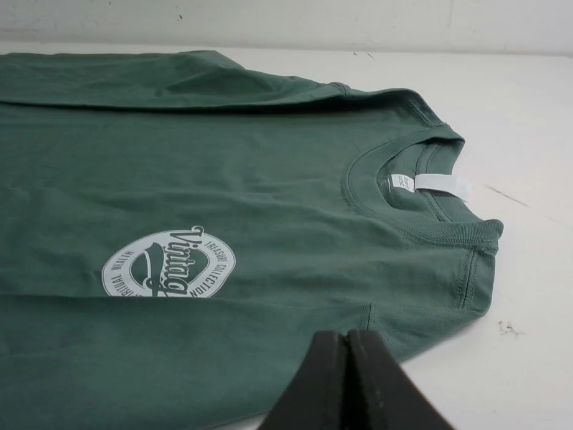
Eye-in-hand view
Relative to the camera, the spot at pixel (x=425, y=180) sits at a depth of 44 cm.
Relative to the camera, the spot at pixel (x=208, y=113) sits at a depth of 54 cm.
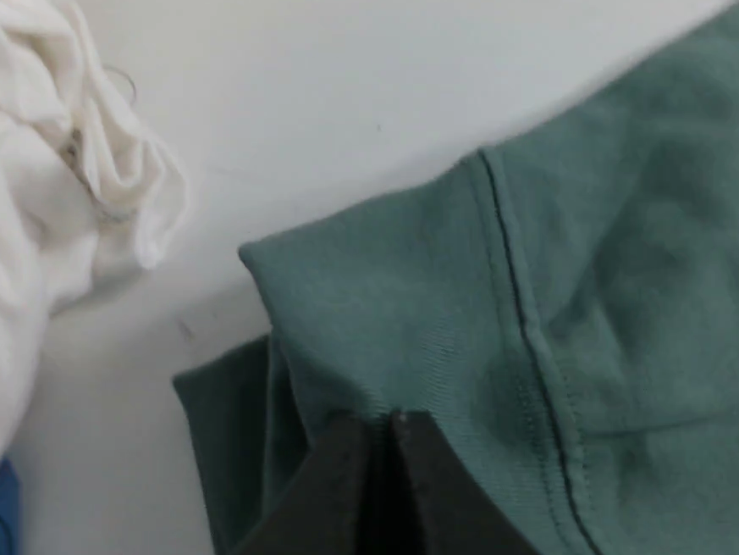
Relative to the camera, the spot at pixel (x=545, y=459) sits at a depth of 15 cm.
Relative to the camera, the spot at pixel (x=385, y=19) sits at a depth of 20 cm.
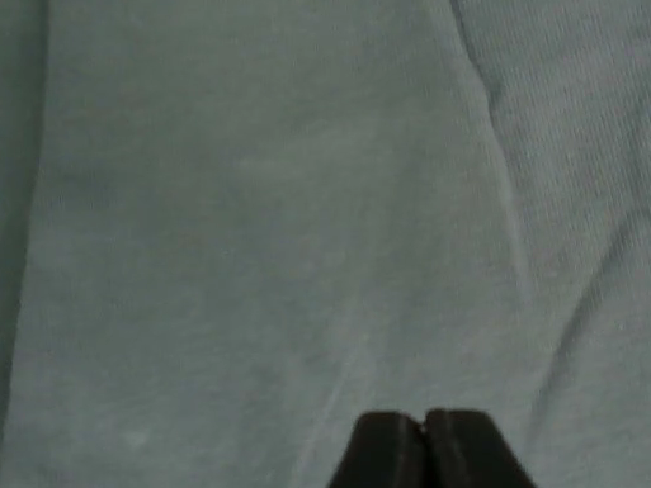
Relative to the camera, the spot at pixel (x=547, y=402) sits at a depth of 18 cm.
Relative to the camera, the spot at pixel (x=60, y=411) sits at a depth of 19 cm.
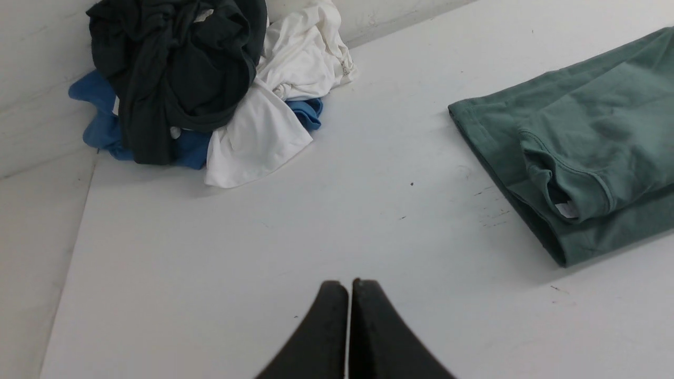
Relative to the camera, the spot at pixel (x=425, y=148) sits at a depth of 54 cm.
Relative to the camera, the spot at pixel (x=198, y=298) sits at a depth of 48 cm.
